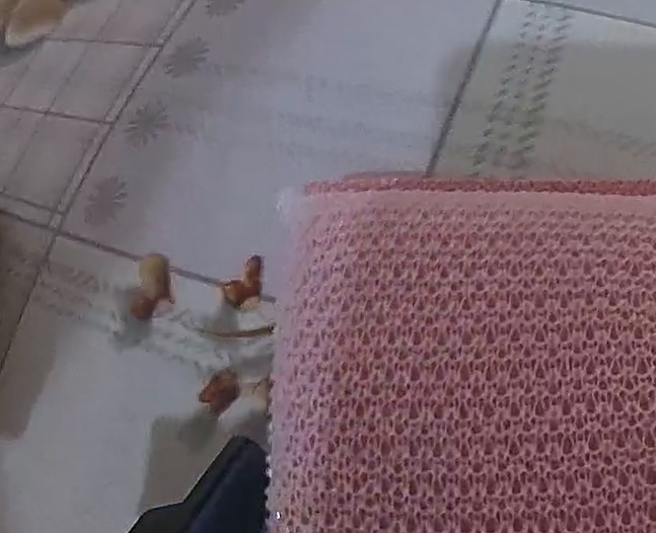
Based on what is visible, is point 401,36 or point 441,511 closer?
point 441,511

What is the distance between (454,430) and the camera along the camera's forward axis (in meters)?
0.085

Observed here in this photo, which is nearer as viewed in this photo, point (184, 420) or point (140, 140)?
point (184, 420)

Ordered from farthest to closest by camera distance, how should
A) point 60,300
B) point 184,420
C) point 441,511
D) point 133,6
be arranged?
point 133,6 > point 60,300 > point 184,420 > point 441,511

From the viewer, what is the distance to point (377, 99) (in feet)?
0.451

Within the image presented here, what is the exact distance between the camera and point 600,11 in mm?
133

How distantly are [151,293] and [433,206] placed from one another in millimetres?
68

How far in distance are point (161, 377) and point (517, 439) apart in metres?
0.075

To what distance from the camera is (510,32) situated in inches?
5.37

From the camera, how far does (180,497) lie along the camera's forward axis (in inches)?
4.49

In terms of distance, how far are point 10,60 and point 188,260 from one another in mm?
121

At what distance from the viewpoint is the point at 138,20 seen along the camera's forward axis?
0.175 metres

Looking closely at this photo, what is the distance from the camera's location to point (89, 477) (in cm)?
12.1

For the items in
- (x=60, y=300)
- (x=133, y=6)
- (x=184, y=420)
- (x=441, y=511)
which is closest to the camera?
(x=441, y=511)

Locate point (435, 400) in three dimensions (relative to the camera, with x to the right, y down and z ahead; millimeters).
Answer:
(15, 19, 87)

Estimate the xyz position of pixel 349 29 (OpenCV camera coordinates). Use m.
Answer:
(0.003, -0.059, 0.149)

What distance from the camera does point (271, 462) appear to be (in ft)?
0.308

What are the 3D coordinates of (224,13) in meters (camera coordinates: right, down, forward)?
(-0.032, -0.070, 0.164)

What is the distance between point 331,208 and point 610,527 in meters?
0.066

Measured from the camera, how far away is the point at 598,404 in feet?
0.262

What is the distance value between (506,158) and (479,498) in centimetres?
7.1

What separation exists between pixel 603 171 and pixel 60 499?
0.135m

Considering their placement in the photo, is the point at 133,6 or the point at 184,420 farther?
the point at 133,6
